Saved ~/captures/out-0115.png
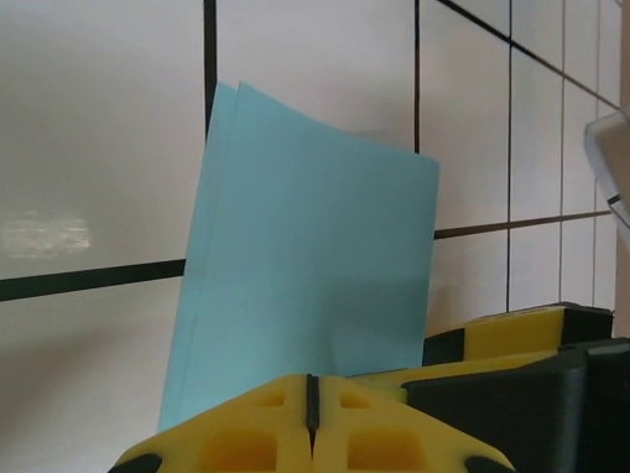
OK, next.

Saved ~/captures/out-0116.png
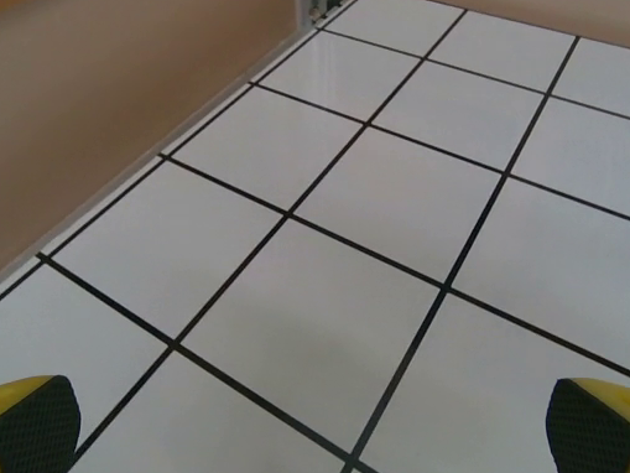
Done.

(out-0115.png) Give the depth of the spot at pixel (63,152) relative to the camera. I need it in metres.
Its depth is about 0.095m.
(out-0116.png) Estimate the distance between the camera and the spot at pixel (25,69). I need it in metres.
I'd estimate 0.273m.
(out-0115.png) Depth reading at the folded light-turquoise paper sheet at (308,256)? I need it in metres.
Looks like 0.150m.
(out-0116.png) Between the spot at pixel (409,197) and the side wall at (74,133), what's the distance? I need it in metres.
It's about 0.218m.
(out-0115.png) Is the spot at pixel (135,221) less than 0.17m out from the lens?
Yes.
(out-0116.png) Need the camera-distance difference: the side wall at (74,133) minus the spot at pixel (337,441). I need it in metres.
The gap is 0.100m.
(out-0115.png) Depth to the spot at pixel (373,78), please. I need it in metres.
0.170m or so.
